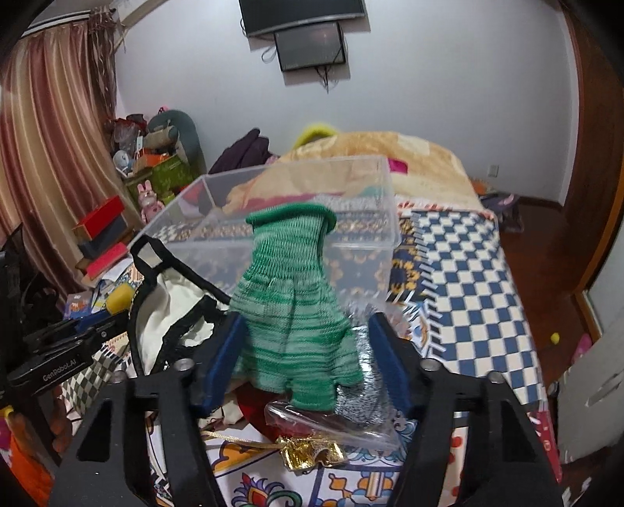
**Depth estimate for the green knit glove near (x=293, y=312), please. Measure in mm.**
I'd estimate 121 mm.

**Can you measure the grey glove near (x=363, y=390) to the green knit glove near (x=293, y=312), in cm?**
Just about 5.8 cm.

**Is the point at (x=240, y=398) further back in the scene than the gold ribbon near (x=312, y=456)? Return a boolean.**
True

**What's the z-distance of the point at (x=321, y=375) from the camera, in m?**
Approximately 0.110 m.

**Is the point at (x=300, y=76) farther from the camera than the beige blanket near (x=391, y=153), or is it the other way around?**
The point at (x=300, y=76) is further.

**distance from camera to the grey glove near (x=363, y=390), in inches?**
About 4.4 in.

